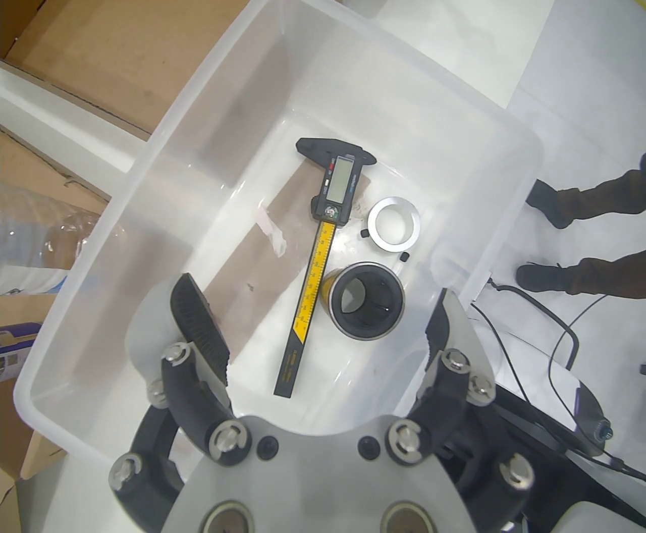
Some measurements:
Tell me the distance from the camera to the spot at pixel (x=351, y=98).
18.9 cm
Tell me the distance from the camera to the spot at pixel (x=420, y=61).
13.4 cm
Tell me the distance from the camera to the spot at pixel (x=280, y=311).
22.2 cm
